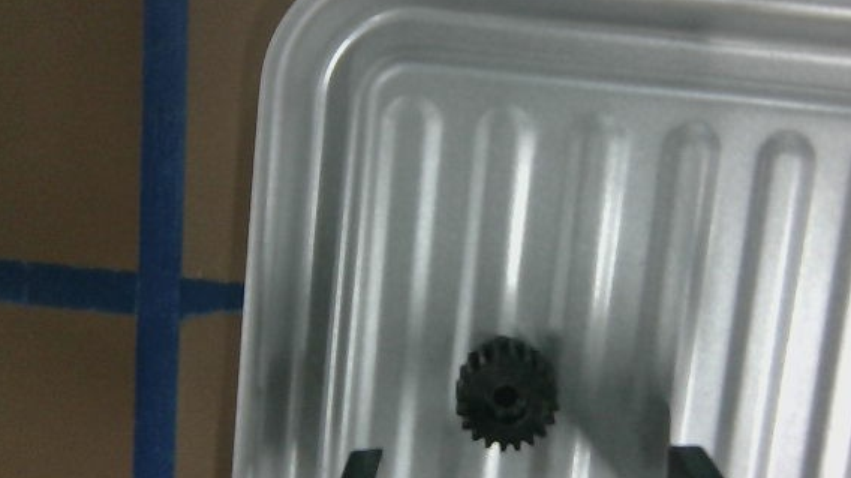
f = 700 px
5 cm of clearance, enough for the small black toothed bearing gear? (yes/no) Yes
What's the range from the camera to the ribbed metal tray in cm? 15.1 cm
